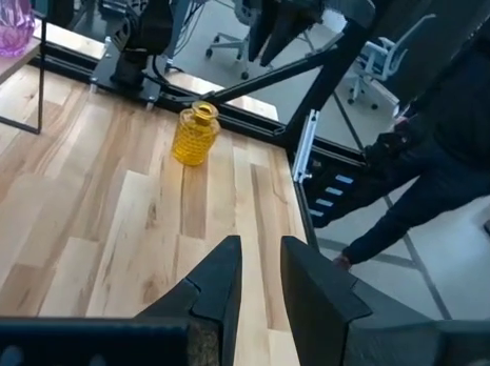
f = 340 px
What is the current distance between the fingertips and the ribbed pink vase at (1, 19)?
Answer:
Estimated at 39 cm.
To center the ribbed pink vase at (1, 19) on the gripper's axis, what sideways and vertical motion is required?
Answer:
The gripper should go 25 cm to the left and 10 cm up.
